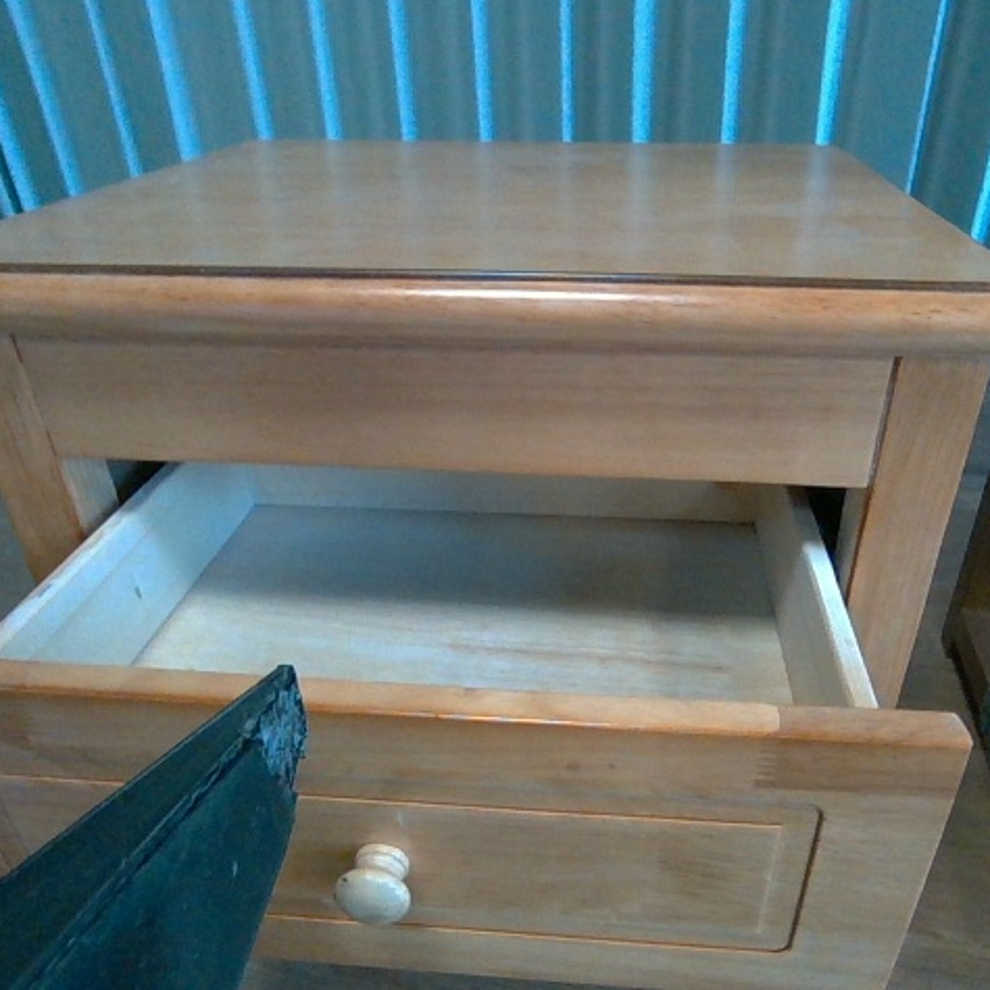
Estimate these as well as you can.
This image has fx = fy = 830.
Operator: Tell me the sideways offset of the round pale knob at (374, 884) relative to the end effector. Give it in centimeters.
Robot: 7.0 left
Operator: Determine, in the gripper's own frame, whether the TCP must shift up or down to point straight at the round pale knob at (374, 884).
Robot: down
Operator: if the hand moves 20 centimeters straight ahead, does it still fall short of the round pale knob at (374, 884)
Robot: No
